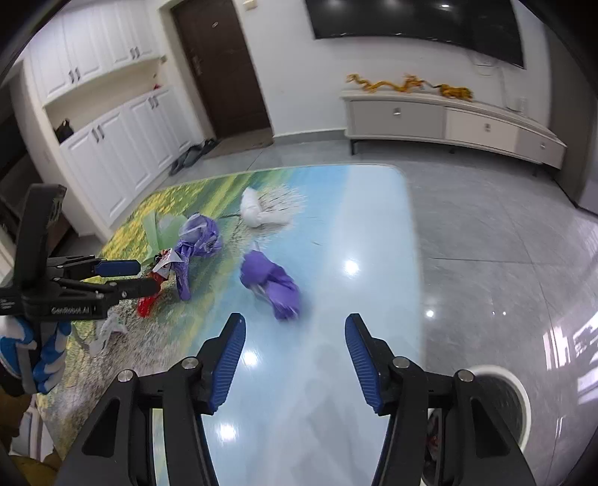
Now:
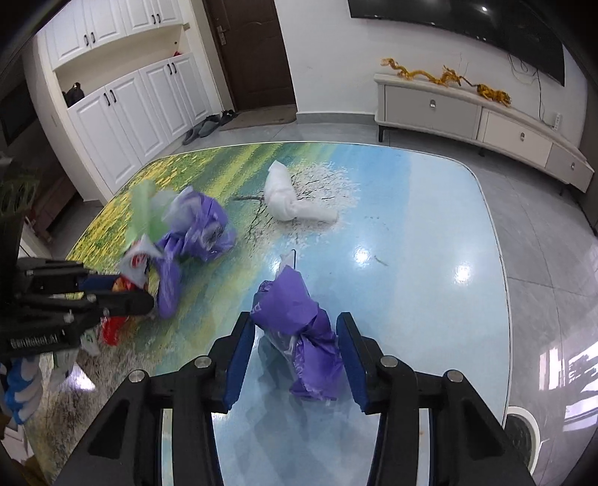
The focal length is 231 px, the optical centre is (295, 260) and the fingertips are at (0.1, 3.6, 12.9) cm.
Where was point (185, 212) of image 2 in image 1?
[194, 230]
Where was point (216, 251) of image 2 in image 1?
[212, 252]
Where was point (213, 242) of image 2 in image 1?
[212, 247]
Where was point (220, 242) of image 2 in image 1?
[214, 246]
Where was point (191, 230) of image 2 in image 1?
[198, 241]
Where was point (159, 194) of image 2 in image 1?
[164, 219]
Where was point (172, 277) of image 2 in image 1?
[187, 273]
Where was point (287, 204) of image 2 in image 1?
[255, 216]
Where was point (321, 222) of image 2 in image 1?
[278, 224]
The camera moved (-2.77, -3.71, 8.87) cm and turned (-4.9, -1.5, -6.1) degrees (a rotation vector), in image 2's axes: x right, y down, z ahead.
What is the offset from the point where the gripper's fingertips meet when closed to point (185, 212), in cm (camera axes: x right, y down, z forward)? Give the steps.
Match in image 1: (194, 230)
Lens distortion: too large to triangulate
Depth by eye ≈ 15.0 cm
Right of the camera ≈ -7.9 cm
Down from the camera ≈ -3.4 cm
From the fingertips = (right, down, depth) - fingertips = (-7.9, -3.4, 15.0) - (0.1, 3.6, 12.9) = (-8.0, -7.0, 2.1) cm
Would the fingertips close on that exact spot? no
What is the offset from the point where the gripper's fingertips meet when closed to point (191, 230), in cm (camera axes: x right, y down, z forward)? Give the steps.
Match in image 1: (198, 241)
Lens distortion: too large to triangulate
Depth by eye ≈ 15.3 cm
Right of the camera ≈ -7.5 cm
Down from the camera ≈ -2.2 cm
From the fingertips = (right, down, depth) - fingertips = (-7.5, -2.2, 15.3) - (0.1, 3.6, 12.9) = (-7.6, -5.8, 2.4) cm
Would the fingertips close on that exact spot? no
